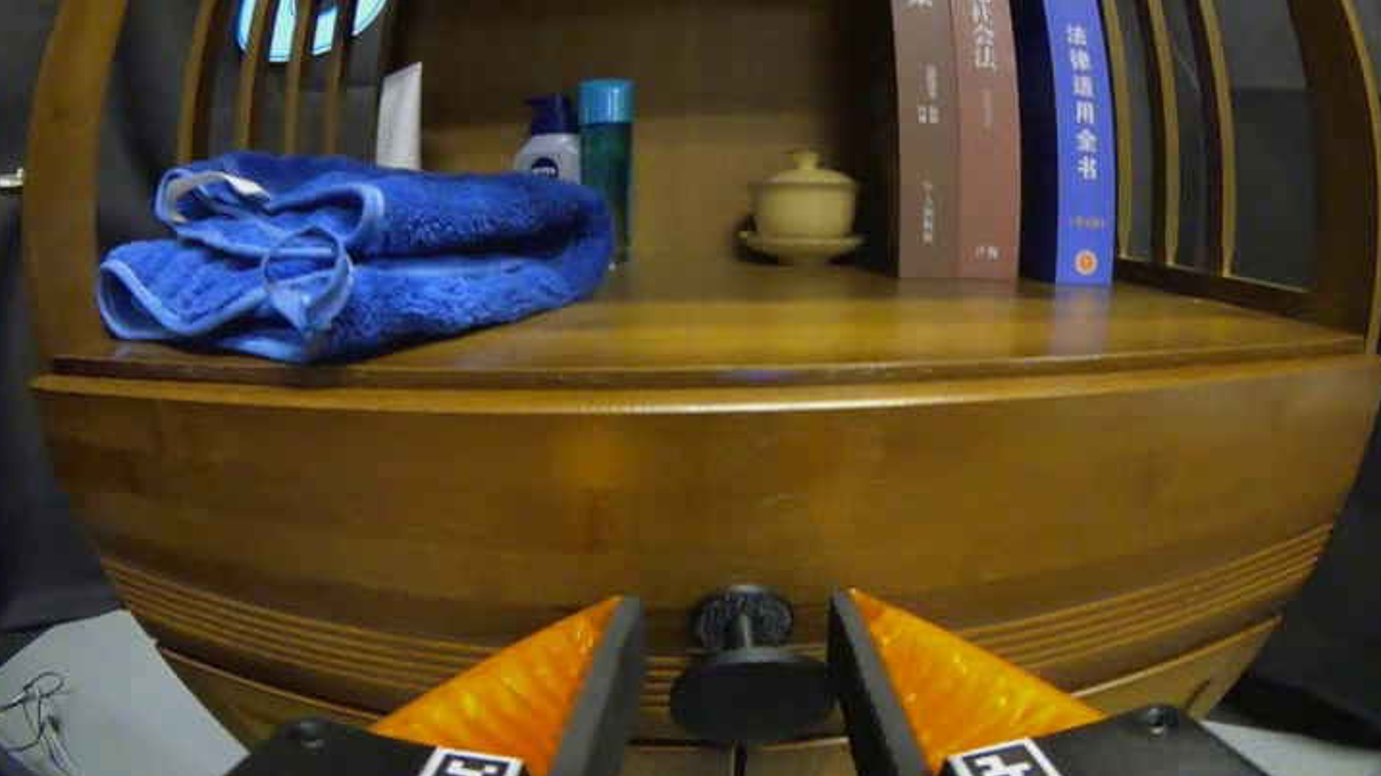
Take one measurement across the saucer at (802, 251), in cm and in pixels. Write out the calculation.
Physical span ≈ 6.9 cm
Edges: (745, 246), (849, 250)
Span in the image = √((849 − 745)² + (250 − 246)²) = 104 px
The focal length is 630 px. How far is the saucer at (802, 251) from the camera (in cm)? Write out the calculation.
Distance from the camera = focal length × physical span / span in the image = 630 × 6.9 / 104 = 41.8 cm
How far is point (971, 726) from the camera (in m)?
0.082
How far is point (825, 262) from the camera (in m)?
0.419
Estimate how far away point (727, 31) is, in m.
0.451
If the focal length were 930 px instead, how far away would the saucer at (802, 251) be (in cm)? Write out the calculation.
Distance from the camera = focal length × physical span / span in the image = 930 × 6.9 / 104 = 61.7 cm
